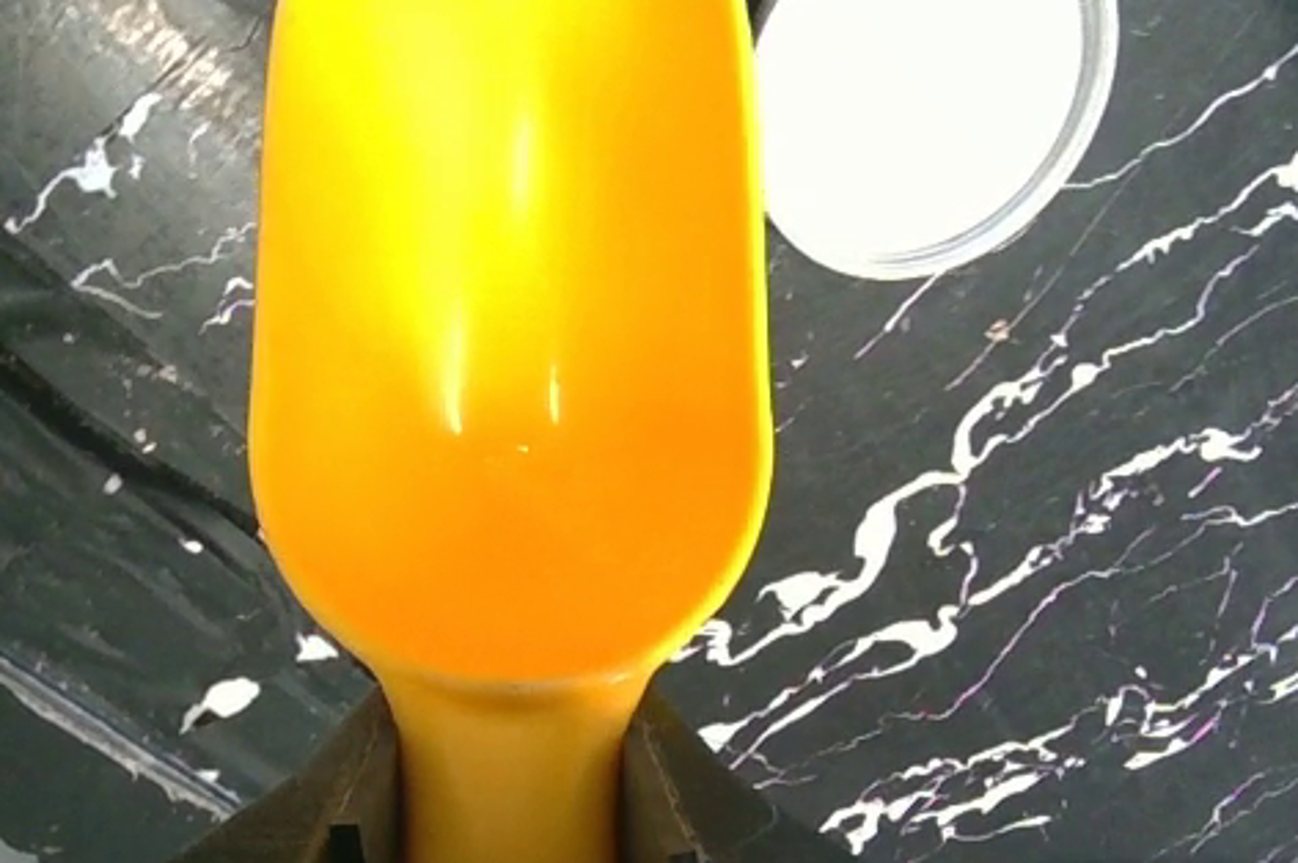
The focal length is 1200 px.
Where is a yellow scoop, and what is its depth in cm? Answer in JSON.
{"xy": [507, 333], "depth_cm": 15.2}
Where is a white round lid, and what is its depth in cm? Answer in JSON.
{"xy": [936, 39], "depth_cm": 26.2}
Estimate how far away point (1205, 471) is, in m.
0.350
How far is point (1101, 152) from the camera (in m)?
0.287
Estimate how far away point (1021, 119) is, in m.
0.275
